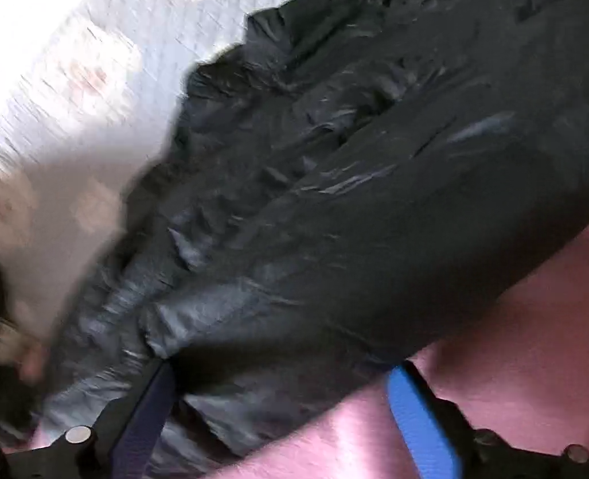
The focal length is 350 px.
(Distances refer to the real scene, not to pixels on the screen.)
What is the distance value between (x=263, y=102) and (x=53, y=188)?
392 millimetres

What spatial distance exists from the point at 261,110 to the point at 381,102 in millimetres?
232

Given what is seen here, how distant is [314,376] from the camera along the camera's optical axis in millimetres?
121

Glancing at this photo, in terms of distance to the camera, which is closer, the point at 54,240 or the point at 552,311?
the point at 552,311

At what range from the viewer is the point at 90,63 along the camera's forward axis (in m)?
0.460

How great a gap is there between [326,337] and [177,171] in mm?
397

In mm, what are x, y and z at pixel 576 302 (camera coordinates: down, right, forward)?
(23, 121, 115)

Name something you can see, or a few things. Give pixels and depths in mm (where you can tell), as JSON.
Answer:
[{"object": "black puffer jacket", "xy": [366, 187]}, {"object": "white quilted cover", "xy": [177, 32], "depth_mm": 469}]

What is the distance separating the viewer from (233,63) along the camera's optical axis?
1.517 feet

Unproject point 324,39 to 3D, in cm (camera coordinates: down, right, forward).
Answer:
(-27.9, 4.5, 44.0)

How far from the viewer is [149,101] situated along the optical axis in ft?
1.634

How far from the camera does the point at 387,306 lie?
0.379 ft

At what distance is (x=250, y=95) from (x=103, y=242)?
345 millimetres

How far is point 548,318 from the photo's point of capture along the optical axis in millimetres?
119

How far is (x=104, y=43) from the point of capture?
453mm

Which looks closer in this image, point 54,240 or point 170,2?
point 170,2

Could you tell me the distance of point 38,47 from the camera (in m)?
0.426

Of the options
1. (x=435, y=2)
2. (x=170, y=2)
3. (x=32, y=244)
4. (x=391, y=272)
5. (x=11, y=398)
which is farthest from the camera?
(x=32, y=244)
